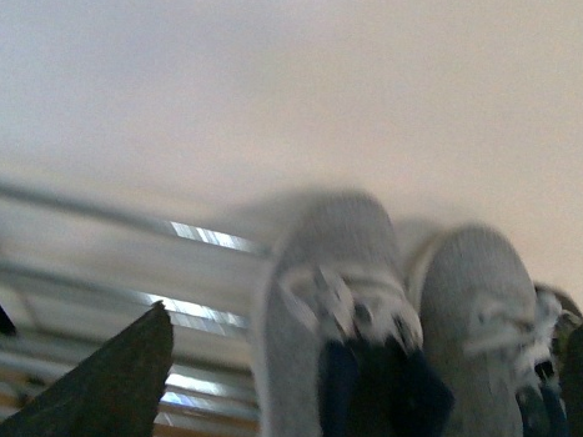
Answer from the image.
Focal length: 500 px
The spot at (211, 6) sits 241 millimeters from the camera.
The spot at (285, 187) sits 334 millimeters from the camera.
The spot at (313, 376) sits 233 millimeters from the camera.
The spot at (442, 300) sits 314 millimeters from the camera.
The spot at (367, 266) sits 264 millimeters from the camera.
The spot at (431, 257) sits 353 millimeters from the camera.
